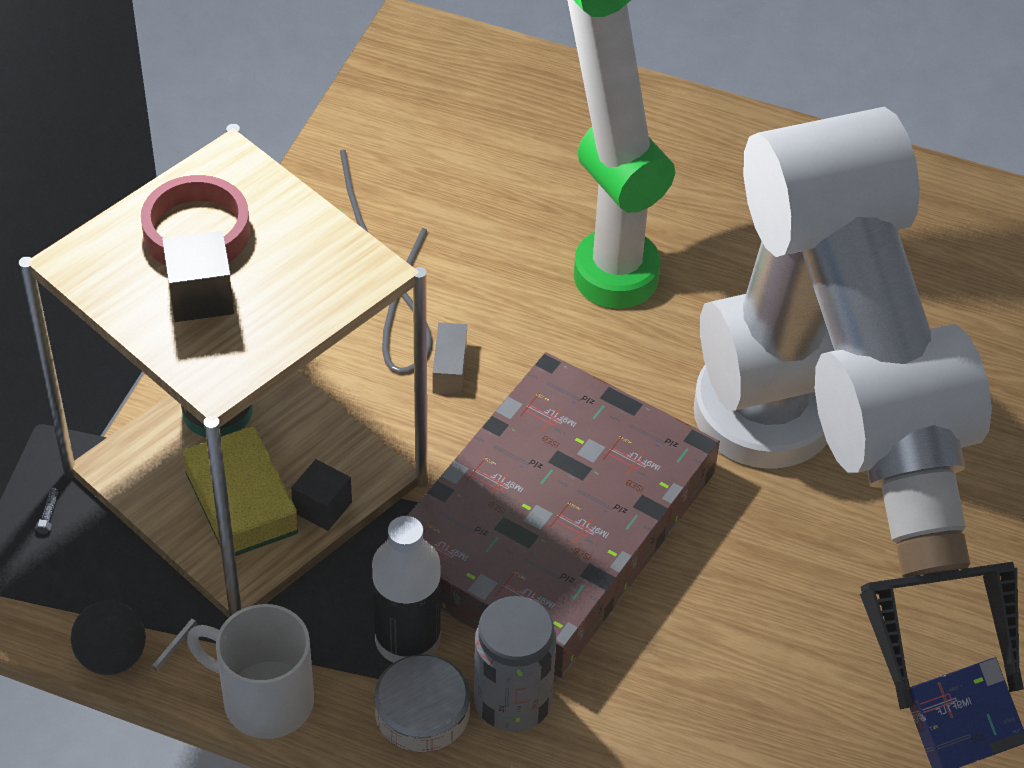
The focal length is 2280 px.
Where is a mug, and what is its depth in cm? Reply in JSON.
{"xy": [261, 656], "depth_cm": 206.3}
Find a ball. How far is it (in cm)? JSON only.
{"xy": [108, 637], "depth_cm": 201.6}
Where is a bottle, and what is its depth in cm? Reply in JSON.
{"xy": [406, 592], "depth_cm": 198.4}
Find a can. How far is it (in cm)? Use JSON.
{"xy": [422, 703], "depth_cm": 201.1}
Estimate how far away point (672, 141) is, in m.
2.512
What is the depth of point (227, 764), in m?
2.856
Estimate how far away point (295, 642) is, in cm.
203.0
